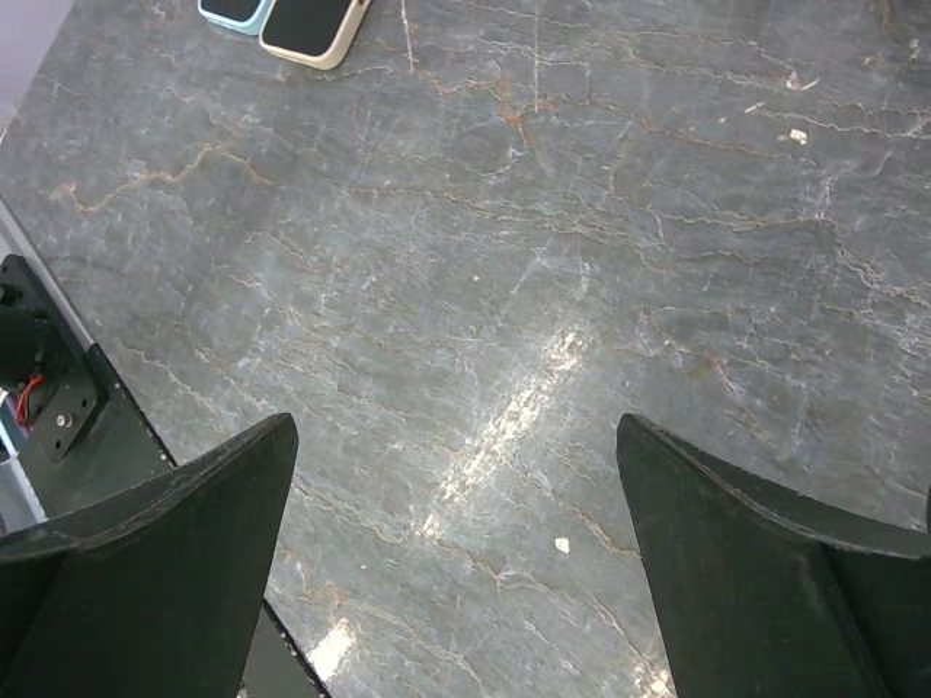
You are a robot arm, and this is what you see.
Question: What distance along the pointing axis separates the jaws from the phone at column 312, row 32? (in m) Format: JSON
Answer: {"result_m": 0.307}

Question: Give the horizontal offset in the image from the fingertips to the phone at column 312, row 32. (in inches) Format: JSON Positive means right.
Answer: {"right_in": -3.6}

